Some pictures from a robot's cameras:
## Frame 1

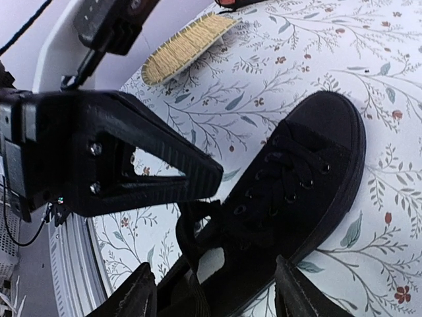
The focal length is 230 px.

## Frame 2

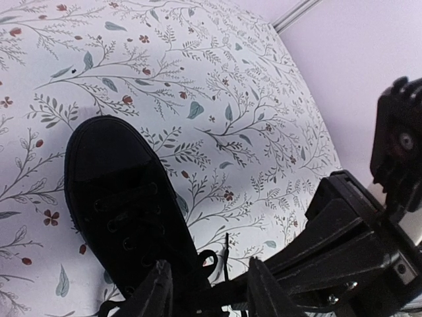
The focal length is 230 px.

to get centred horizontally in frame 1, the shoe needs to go left.
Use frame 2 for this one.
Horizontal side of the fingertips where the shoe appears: left
